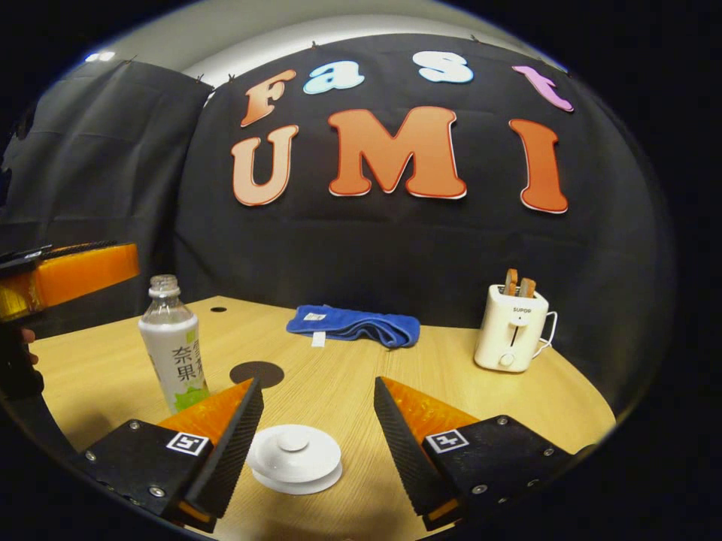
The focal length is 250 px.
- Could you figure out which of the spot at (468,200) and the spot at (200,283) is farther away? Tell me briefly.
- It's the spot at (200,283).
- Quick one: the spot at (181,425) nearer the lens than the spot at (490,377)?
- yep
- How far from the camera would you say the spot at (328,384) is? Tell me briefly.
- I'd estimate 13.4 in.
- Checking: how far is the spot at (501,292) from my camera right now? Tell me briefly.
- Depth: 17.5 in.
